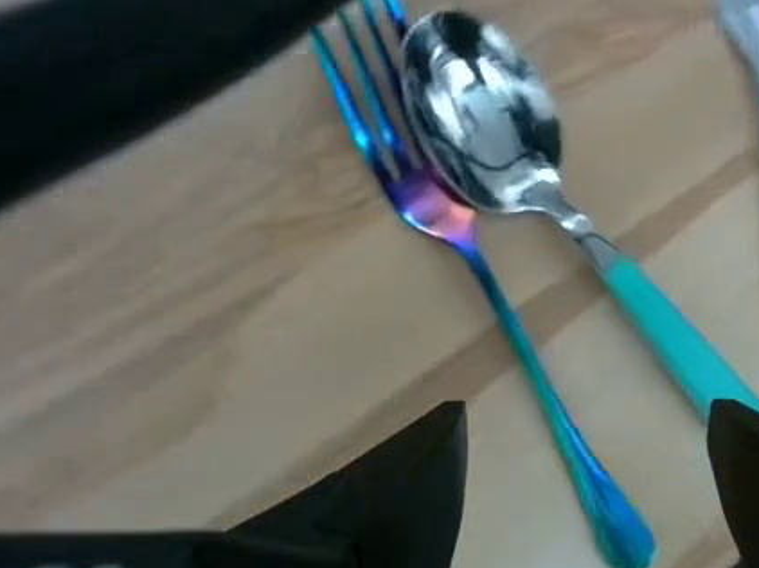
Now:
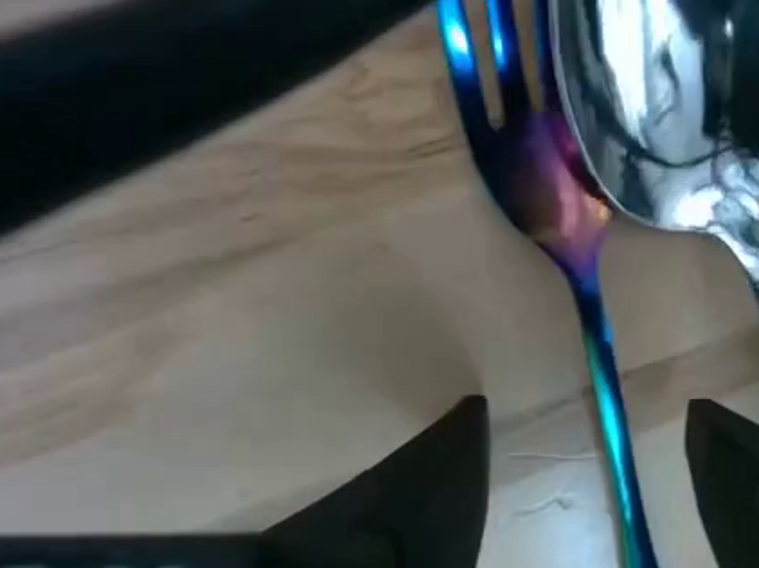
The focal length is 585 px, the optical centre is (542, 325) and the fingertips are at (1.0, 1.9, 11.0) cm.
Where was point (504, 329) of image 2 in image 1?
[437, 298]
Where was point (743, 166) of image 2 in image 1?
[539, 163]
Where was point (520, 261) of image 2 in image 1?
[433, 256]
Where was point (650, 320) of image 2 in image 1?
[521, 272]
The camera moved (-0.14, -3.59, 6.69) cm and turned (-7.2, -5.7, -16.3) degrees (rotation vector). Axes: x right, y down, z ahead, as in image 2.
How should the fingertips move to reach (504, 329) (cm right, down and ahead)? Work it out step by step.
In image 1: (437, 298)
Lens distortion: small
Without the rotation = (437, 298) rotated by (7.2, 5.7, 16.3) degrees = (517, 205)
Parallax in y = 205 − 329 = -124 px
Pixels from centre = 205 − 325 = -120 px
Depth = (focal length × move down − pixels from centre × move ahead) / parallax = (585 × (-3.59) − (-120) × 6.69) / (-124) = (-2100.15 − (-802.8)) / (-124) = -1297.35 / (-124) = 10.5 cm
Right of the camera = (x − centre x) × depth / focal length = (504 − 542) × 10.5 / 585 = -0.7 cm
Down from the camera = (y − centre y) × depth / focal length = (329 − 325) × 10.5 / 585 = 0.1 cm
Offset = (right, down, depth) − fingertips = (-0.7, 0.1, 10.5) − (1.0, 1.9, 11.0) = (-1.7, -1.8, -0.5) cm
Is that point where the fingertips would close? no
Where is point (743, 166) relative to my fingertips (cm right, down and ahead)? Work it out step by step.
In image 1: (539, 163)
Lens distortion: small
Without the rotation = (539, 163) rotated by (7.2, 5.7, 16.3) degrees = (657, 94)
Parallax in x = 657 − 743 = -86 px
Pixels from centre = 657 − 542 = 115 px
Depth = (focal length × move right − pixels from centre × move ahead) / parallax = (585 × (-0.14) − 115 × 6.69) / (-86) = (-81.9 − 769.35) / (-86) = -851.25 / (-86) = 9.9 cm
Right of the camera = (x − centre x) × depth / focal length = (743 − 542) × 9.9 / 585 = 3.4 cm
Down from the camera = (y − centre y) × depth / focal length = (166 − 325) × 9.9 / 585 = -2.7 cm
Offset = (right, down, depth) − fingertips = (3.4, -2.7, 9.9) − (1.0, 1.9, 11.0) = (2.4, -4.6, -1.1) cm
Is that point where the fingertips would close? no
